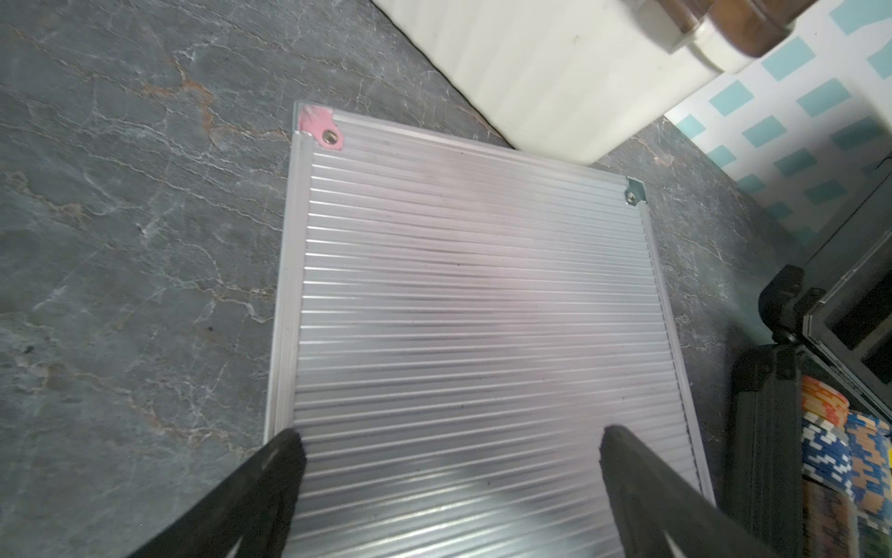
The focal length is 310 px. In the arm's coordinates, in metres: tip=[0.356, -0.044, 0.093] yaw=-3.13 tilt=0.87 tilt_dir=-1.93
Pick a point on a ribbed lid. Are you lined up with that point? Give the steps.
Ribbed lid: pixel (473, 299)
Going straight down, the gripper lands at: (390, 420)
Gap right in the image ~ 0.038 m
Gap up in the image ~ 0.060 m
Image right, in the arm's axes = (cos(yaw), sin(yaw)) = (cos(-3.13), sin(-3.13)) = (-1.000, -0.012)
Image up, in the arm's axes = (-sin(yaw), cos(yaw)) = (0.012, -1.000)
Move = gap right * image right + gap up * image up = 0.038 * (-1.000, -0.012) + 0.060 * (0.012, -1.000) = (-0.037, -0.060) m
Target = tip + move = (0.356, -0.044) + (-0.037, -0.060) = (0.319, -0.104) m
Distance to move = sqrt((-0.037)**2 + (-0.060)**2) = 0.070 m
Lined up (within 0.02 m)? 0.070 >= 0.02, so no
